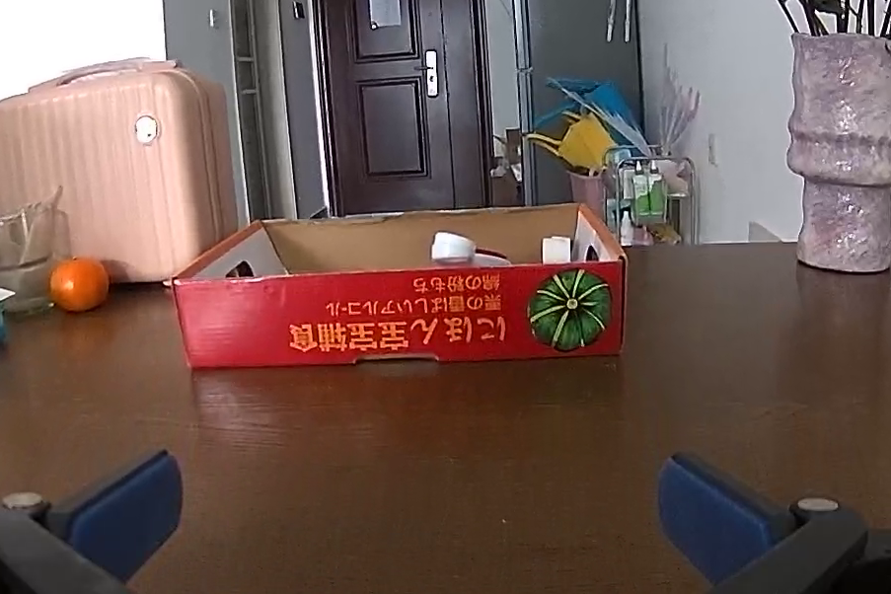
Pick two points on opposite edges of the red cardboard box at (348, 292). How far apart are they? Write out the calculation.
Real size ≈ 32.3 cm
Edge pixels: (175, 301), (624, 278)
Size in the image = √((624 − 175)² + (301 − 278)²) = 450 px
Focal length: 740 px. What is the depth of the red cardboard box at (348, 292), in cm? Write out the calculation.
Depth = focal length × real size / size in the image = 740 × 32.3 / 450 = 53.1 cm
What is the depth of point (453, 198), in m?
5.123
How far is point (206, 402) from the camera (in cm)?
48.4
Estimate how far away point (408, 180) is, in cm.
512.6
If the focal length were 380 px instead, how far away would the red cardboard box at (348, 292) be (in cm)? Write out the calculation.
Depth = focal length × real size / size in the image = 380 × 32.3 / 450 = 27.3 cm
